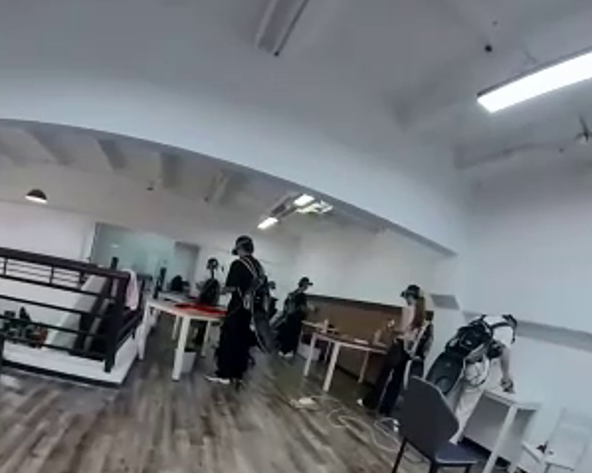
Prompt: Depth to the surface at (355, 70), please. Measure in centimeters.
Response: 336.6

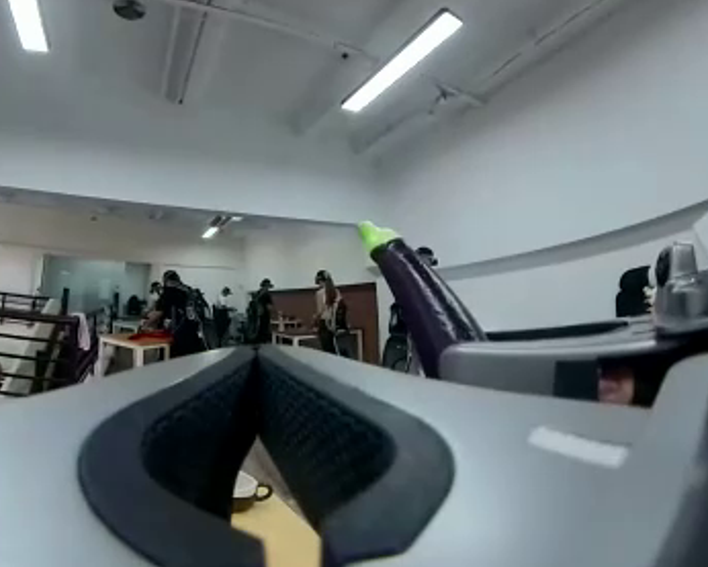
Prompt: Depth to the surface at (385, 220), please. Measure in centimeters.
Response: 461.7

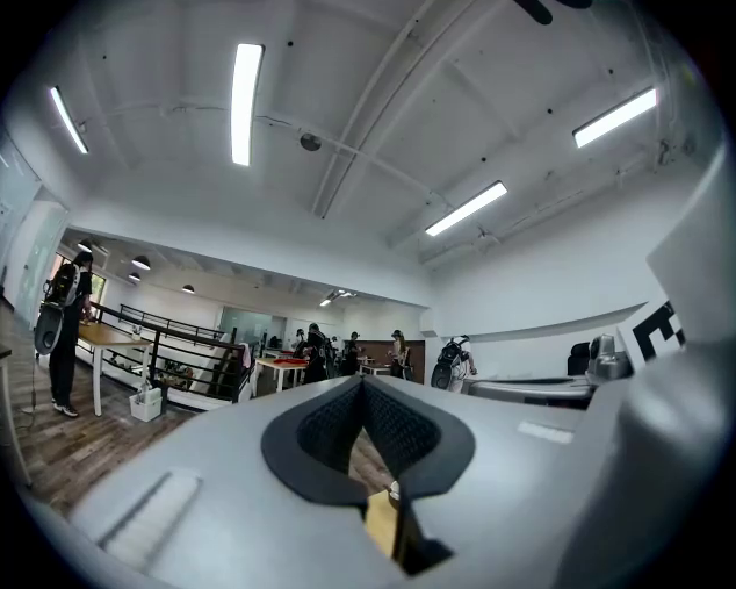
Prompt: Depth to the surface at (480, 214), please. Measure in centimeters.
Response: 282.0

